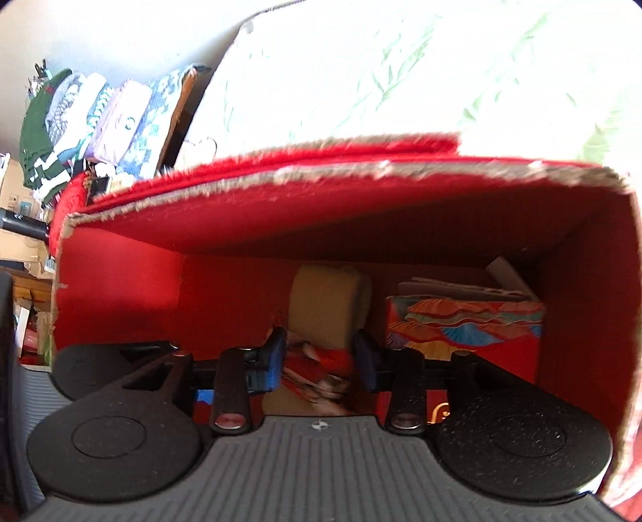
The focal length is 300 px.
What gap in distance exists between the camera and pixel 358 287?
0.505ft

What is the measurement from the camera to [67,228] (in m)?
0.16

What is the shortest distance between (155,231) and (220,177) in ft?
0.35

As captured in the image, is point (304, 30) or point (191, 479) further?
point (304, 30)

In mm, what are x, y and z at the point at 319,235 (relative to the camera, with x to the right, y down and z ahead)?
(-1, -12, 142)

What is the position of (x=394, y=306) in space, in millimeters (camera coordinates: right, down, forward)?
(36, 23, 144)

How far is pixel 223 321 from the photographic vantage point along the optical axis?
23.7 cm

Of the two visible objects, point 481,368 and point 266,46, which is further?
point 266,46

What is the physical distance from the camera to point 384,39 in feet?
0.76

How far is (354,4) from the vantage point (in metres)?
0.26

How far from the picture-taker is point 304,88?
0.843 ft

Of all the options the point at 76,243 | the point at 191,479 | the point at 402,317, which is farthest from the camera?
the point at 76,243

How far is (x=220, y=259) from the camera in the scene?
0.25 metres

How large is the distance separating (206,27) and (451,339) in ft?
1.92

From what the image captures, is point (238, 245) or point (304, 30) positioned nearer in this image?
point (238, 245)

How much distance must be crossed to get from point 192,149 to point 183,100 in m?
0.18

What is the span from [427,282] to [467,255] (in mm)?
26

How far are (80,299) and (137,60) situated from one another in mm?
604

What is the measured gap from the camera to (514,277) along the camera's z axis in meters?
0.12

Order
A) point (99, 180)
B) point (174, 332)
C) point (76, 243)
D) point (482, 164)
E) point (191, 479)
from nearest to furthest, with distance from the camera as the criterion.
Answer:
1. point (191, 479)
2. point (482, 164)
3. point (76, 243)
4. point (174, 332)
5. point (99, 180)

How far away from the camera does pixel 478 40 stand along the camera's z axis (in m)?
0.19

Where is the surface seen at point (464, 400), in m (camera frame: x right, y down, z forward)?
(0.035, 0.035, 0.062)

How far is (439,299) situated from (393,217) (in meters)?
0.06
